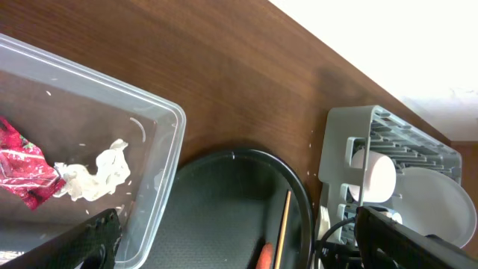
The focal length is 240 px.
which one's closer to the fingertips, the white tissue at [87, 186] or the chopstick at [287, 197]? white tissue
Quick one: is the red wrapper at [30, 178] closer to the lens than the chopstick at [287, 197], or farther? closer
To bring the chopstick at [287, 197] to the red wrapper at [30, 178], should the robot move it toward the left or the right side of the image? left
